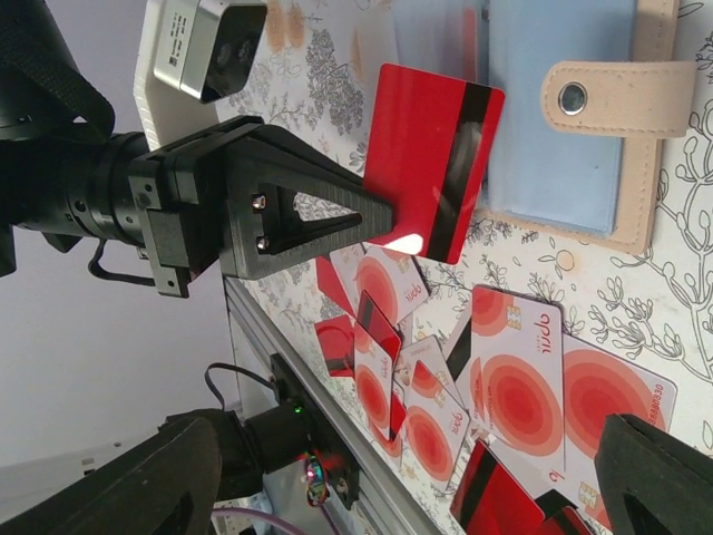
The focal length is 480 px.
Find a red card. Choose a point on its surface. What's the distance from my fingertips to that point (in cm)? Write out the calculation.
Where the fingertips would meet: at (412, 442), depth ≈ 9.5 cm
Red card: at (435, 122), depth ≈ 20.3 cm
Forward = object depth - fingertip depth = 20.3 - 9.5 = 10.8 cm
Right of the fingertips ≈ 1.2 cm
Down from the fingertips ≈ -9.7 cm
Distance = √(forward² + right² + down²) = √(10.8² + 1.2² + (-9.7)²) = 14.6 cm
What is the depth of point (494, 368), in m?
0.253
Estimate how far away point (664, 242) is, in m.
0.165
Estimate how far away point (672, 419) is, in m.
0.178
